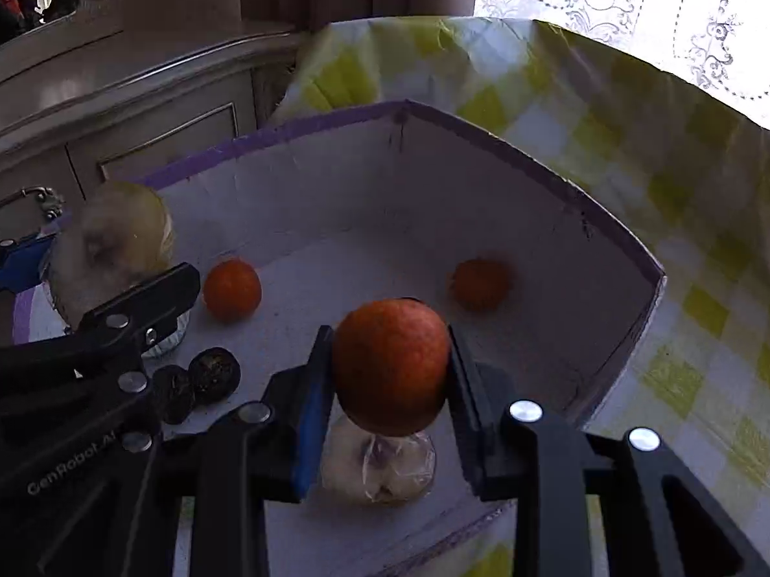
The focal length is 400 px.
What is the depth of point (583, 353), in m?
0.253
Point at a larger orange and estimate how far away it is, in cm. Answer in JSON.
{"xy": [391, 350], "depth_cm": 9.5}
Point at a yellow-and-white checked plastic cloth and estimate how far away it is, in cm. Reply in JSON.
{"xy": [719, 367], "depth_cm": 26.3}
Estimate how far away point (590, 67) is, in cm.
42.2
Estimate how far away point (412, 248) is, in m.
0.352
